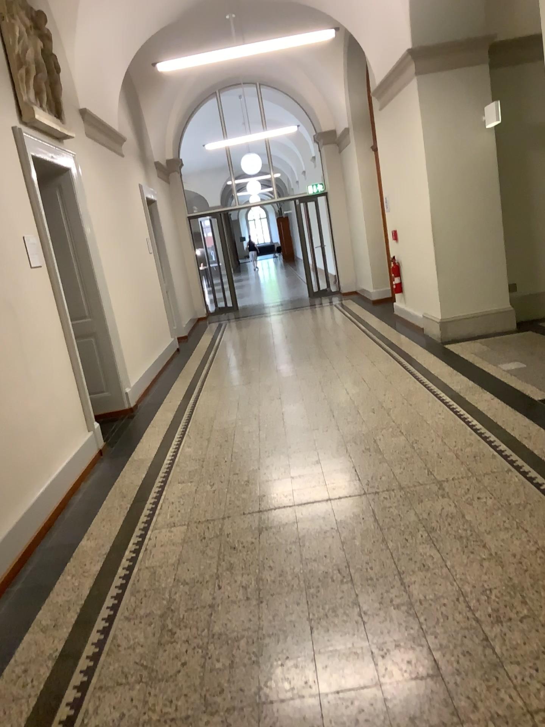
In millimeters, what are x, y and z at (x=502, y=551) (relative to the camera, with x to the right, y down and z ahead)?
(983, 814, 2590)

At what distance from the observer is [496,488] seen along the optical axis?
10.3 ft

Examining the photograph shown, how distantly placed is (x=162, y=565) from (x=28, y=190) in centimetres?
276

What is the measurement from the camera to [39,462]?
12.2 feet

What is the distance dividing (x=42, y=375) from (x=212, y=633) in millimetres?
2307

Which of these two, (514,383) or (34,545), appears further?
(514,383)

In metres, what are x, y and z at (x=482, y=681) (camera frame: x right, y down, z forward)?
(0.66, 1.01, 1.91)

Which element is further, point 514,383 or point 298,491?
point 514,383

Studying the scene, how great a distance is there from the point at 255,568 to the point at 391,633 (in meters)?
0.78

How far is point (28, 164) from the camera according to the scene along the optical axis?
13.8 feet

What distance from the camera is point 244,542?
3.03 metres

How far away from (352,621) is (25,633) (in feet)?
4.55

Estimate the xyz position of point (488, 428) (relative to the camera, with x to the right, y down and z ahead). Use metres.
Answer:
(1.42, 0.45, 3.98)

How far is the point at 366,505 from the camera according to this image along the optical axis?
10.5 feet

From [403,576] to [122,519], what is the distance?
5.65 feet

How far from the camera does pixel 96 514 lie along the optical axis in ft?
11.9

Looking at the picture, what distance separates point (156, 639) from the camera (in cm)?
239

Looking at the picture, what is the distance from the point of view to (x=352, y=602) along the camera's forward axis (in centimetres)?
241

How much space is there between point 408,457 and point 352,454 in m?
0.39

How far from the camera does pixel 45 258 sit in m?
4.28
